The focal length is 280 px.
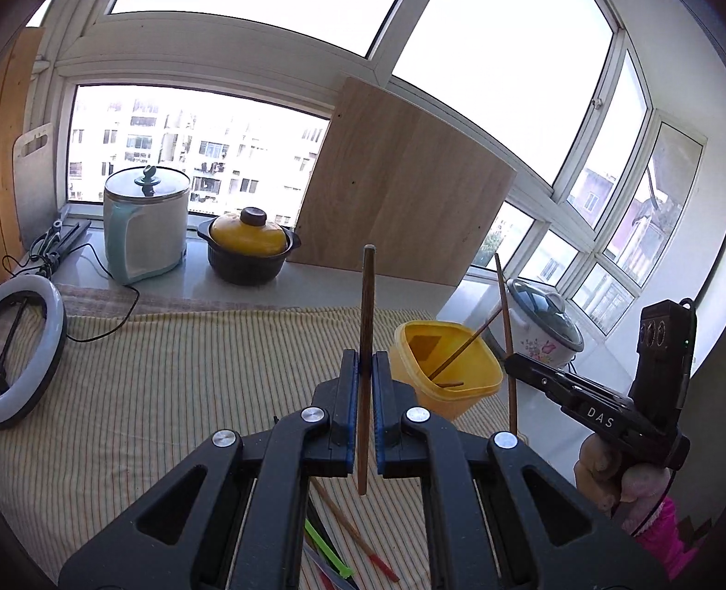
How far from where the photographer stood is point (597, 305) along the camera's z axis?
137.0cm

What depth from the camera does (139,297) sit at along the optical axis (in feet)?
1.145

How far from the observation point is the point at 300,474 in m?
0.059

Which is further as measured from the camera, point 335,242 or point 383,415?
point 335,242

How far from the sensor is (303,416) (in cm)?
7.7

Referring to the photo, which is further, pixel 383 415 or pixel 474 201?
pixel 474 201

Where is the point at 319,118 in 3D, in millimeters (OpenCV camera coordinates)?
(-95, -383, 530)

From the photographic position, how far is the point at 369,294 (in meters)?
0.124

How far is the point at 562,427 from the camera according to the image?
1.669 feet

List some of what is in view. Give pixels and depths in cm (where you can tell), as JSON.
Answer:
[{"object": "brown chopstick", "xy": [367, 300]}, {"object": "red-tipped chopstick", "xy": [353, 531], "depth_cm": 23.0}, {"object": "ring light", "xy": [25, 355]}, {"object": "yellow tub", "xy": [448, 365], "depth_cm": 40.8}, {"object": "wood board", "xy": [404, 189], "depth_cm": 60.7}, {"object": "yellow-lidded black pot", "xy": [249, 247], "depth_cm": 44.7}]

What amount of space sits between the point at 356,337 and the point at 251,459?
0.438m

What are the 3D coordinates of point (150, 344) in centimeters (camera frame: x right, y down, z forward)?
(-28.8, 7.0, 30.3)

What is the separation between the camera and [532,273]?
132.1 centimetres

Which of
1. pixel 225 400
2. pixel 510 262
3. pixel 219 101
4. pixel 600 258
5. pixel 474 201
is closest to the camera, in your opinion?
pixel 225 400

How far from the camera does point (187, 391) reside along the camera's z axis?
287mm

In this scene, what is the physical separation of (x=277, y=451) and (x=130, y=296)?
0.446 meters

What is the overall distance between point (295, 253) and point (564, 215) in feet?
3.626

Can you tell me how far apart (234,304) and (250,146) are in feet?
1.141
